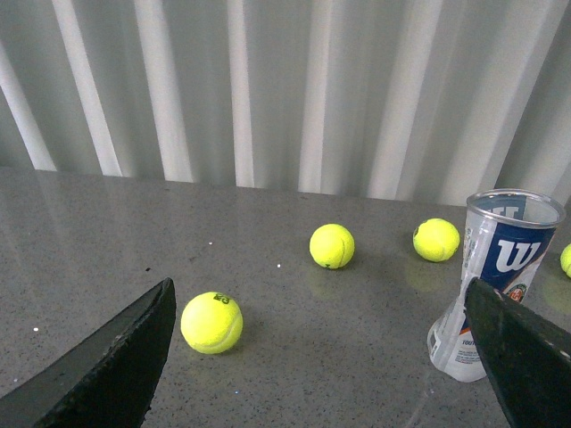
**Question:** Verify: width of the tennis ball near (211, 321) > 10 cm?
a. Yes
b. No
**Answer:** b.

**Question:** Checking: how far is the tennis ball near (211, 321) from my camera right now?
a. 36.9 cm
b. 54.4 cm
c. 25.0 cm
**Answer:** a.

